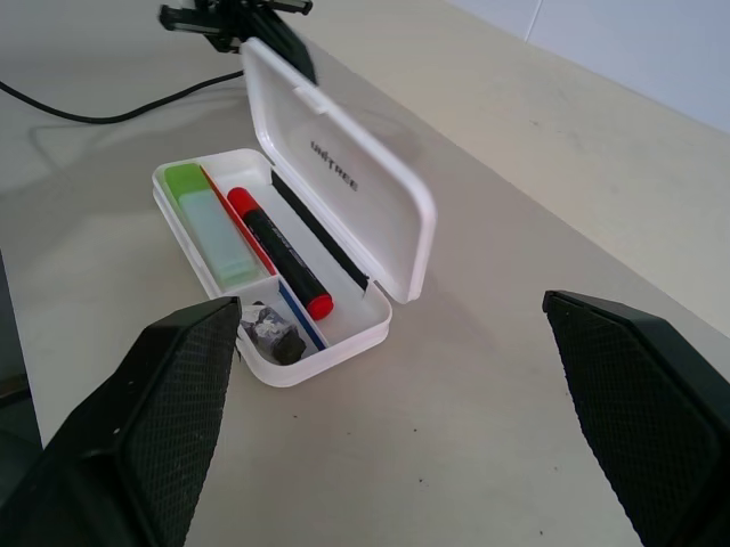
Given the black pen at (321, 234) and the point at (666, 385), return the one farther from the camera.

the black pen at (321, 234)

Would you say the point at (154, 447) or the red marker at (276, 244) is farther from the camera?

the red marker at (276, 244)

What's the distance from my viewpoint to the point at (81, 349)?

0.245 m

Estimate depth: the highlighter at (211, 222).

0.299 m

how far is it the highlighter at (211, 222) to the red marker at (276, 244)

0.049 m

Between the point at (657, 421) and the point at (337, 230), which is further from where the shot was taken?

the point at (337, 230)

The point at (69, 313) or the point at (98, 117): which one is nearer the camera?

the point at (69, 313)

